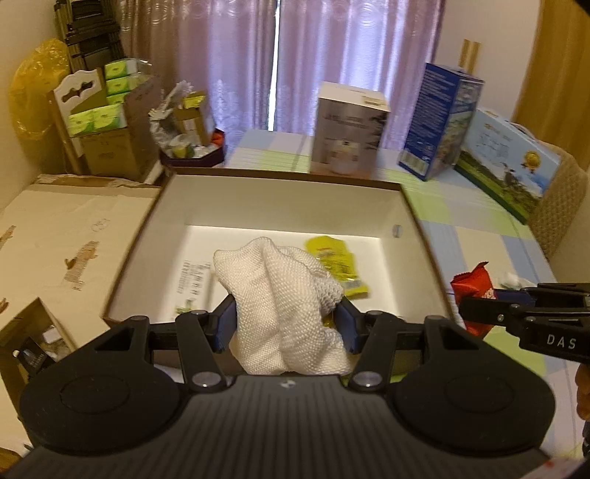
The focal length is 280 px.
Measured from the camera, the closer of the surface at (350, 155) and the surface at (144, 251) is the surface at (144, 251).
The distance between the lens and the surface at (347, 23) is 1.06 meters.
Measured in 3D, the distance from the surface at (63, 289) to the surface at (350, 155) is 0.83 meters.
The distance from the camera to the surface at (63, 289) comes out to 0.59 meters.
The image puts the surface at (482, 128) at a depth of 0.53 meters.
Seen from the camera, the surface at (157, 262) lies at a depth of 0.31 meters.
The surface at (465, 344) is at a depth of 0.07 meters.
